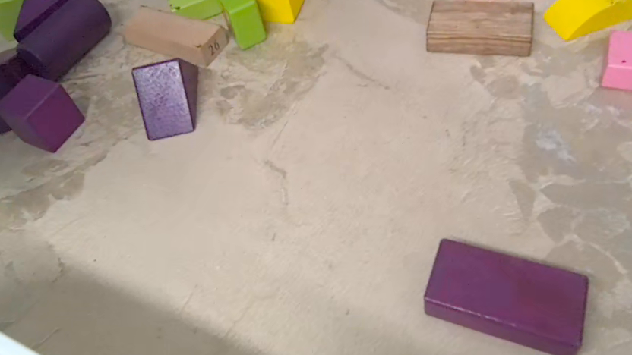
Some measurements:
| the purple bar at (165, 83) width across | 3.5 cm |
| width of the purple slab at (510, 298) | 3.1 cm |
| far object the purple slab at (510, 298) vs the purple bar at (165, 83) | The purple bar |
